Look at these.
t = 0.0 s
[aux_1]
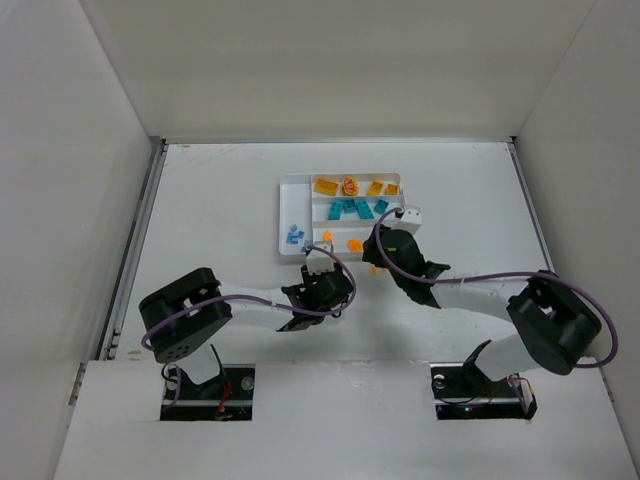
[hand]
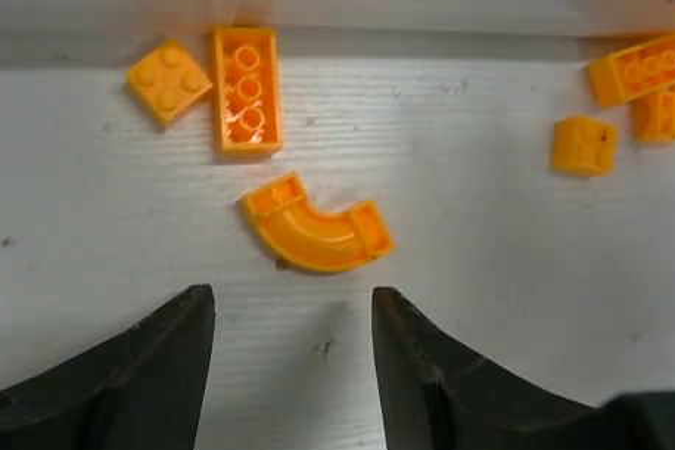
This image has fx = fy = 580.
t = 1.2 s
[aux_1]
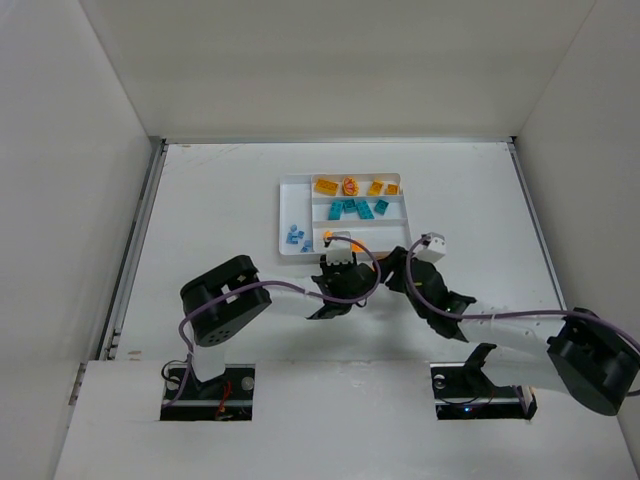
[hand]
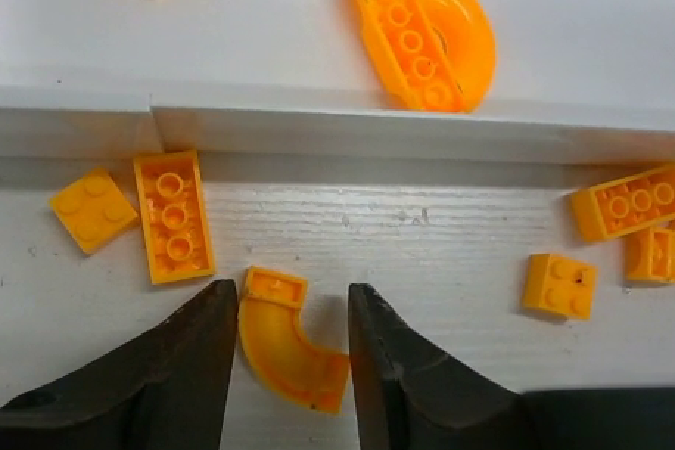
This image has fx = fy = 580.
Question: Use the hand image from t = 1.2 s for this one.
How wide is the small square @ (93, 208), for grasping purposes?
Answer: roughly 1.6 cm

